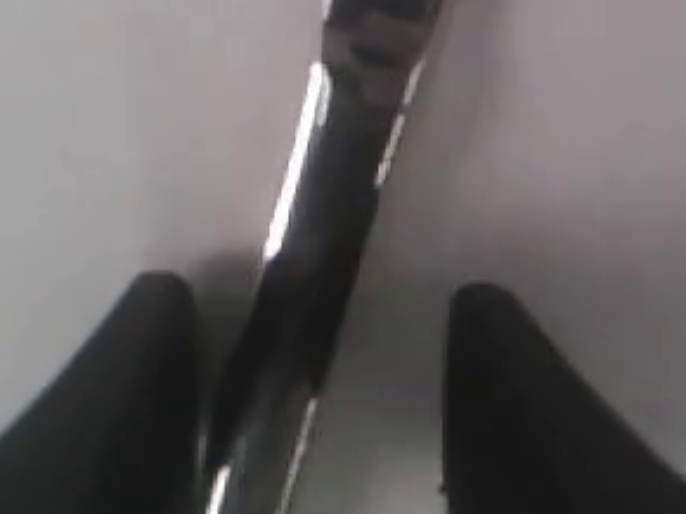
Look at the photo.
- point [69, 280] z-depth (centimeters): 13
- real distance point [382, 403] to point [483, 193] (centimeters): 3
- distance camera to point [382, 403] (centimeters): 13
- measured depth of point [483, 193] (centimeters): 13
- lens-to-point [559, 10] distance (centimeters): 12
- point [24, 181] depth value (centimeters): 13
